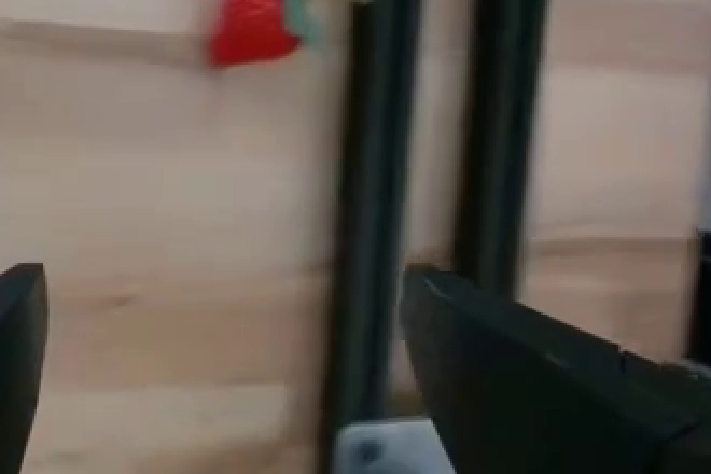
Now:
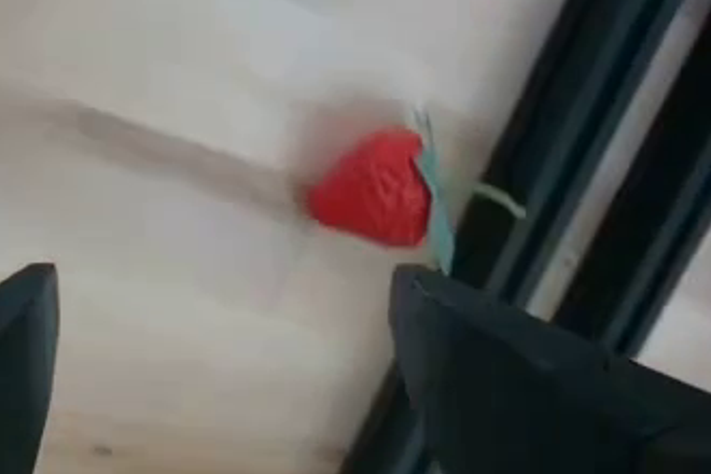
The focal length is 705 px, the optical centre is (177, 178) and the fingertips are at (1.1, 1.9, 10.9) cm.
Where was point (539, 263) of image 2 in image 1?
[409, 49]
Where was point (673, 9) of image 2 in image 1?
out of view
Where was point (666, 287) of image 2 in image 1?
[535, 50]
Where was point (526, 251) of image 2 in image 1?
[396, 43]
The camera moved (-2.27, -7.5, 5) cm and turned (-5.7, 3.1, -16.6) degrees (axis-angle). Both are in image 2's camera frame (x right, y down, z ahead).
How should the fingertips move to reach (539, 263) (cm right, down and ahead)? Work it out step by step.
Same point in image 1: (409, 49)
Lens distortion: small
With the camera's turn undone = (409, 49) rotated by (5.7, -3.1, 16.6) degrees = (409, 46)
Disparity in y = 46 − 263 = -217 px
Pixels from centre = 46 − 178 = -132 px
Depth = (focal length × move down − pixels from centre × move ahead) ÷ disparity = (705 × (-7.5) − (-132) × 5) ÷ (-217) = (-5287.5 − (-660)) ÷ (-217) = -4627.5 ÷ (-217) = 21.3 cm
Right of the camera = (x − centre x) × depth ÷ focal length = (539 − 177) × 21.3 ÷ 705 = 10.9 cm
Down from the camera = (y − centre y) × depth ÷ focal length = (263 − 178) × 21.3 ÷ 705 = 2.6 cm
From the fingertips = (right, down, depth) − fingertips = (10.9, 2.6, 21.3) − (1.1, 1.9, 10.9) = (9.8, 0.7, 10.4) cm
Would closing now pinch that exact spot? no
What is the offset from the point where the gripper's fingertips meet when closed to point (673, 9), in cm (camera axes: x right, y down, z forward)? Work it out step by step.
Same point in image 1: out of view, so can't triangulate
Depth ≈ 19.5 cm
Right of the camera ≈ 13.9 cm
Down from the camera ≈ -4.7 cm
From the fingertips = (right, down, depth) − fingertips = (13.9, -4.7, 19.5) − (1.1, 1.9, 10.9) = (12.8, -6.6, 8.6) cm
Would closing now pinch that exact spot? no
